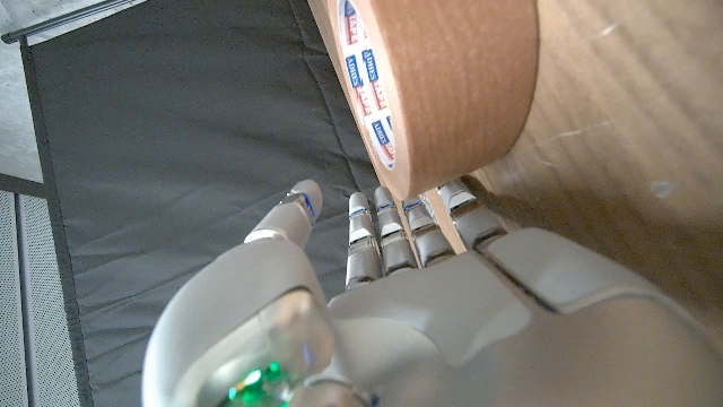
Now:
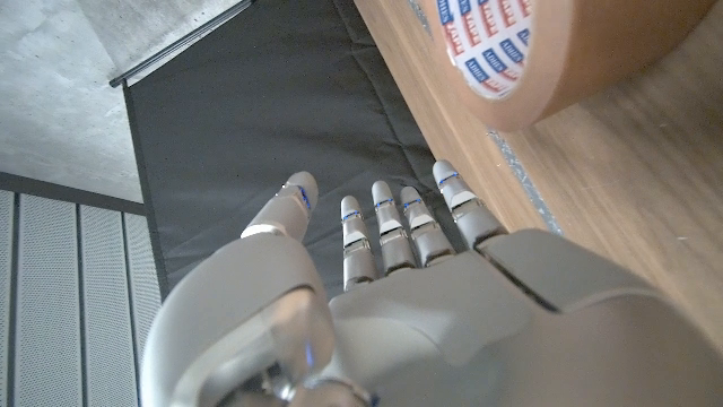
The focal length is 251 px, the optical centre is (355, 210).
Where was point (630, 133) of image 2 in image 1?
[484, 205]
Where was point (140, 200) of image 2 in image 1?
[40, 180]
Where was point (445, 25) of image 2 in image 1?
[356, 88]
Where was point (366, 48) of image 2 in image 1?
[318, 54]
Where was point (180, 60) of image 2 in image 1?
[102, 27]
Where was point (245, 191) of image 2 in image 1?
[177, 187]
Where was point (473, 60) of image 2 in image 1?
[378, 123]
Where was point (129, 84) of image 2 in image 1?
[30, 42]
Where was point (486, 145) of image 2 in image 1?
hidden
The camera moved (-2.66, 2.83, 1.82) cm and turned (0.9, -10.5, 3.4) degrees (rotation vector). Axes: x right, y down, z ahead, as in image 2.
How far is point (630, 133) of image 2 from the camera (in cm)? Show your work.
In image 1: (484, 205)
Lens distortion: small
Corrected for the turn = (484, 205) rotated by (-0.9, 10.5, -3.4) degrees = (548, 199)
Shift in x = 548 − 630 = -82 px
Pixels from centre = 548 − 355 = 193 px
Depth = (focal length × move right − pixels from centre × move ahead) ÷ shift = (251 × (-2.66) − 193 × 1.82) ÷ (-82) = (-667.66 − 351.26) ÷ (-82) = -1018.92 ÷ (-82) = 12.4 cm
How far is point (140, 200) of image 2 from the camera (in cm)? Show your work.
In image 1: (40, 180)
Lens distortion: small
Corrected for the turn = (40, 180) rotated by (-0.9, 10.5, -3.4) degrees = (137, 203)
Shift in x = 137 − 140 = -3 px, too small to triangulate
Estimated depth ≈ 159.1 cm
